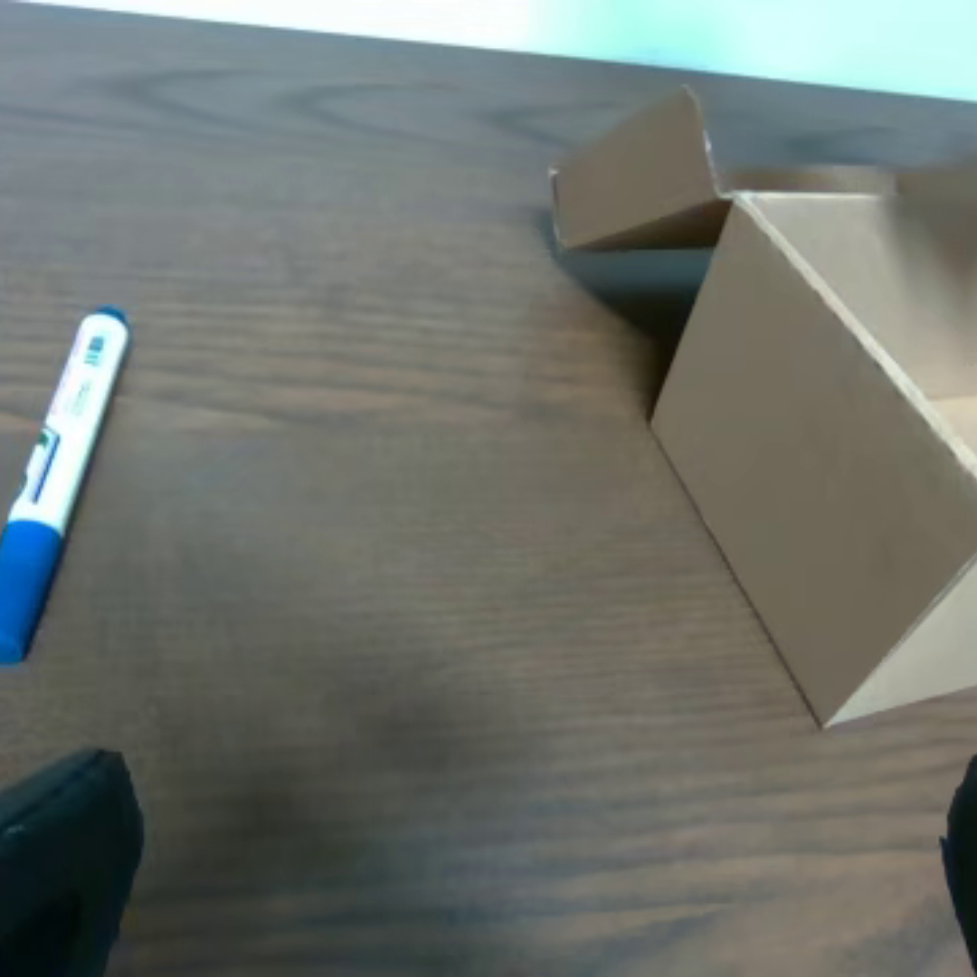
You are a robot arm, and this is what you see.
TCP lateral offset to the white marker at (31,541) ... left by 5.5 inches
the box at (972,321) z distance from camera ... 14.5 inches
the box lateral offset relative to the gripper ... right by 7.2 inches
